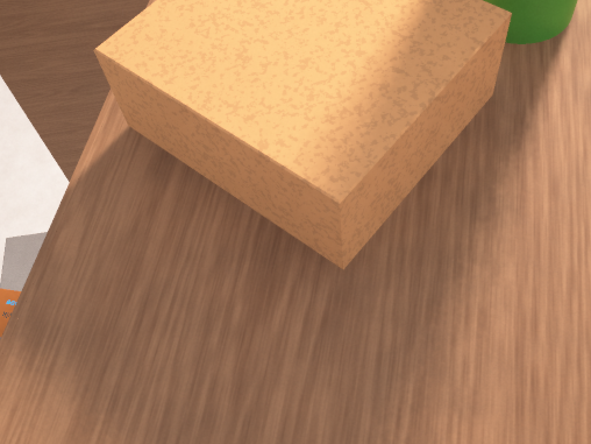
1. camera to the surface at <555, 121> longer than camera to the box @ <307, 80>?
Yes.
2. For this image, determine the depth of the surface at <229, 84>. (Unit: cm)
28.6cm.
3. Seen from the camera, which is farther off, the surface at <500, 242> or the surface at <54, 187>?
The surface at <54, 187>.
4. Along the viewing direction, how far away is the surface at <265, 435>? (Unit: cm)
26.1cm.
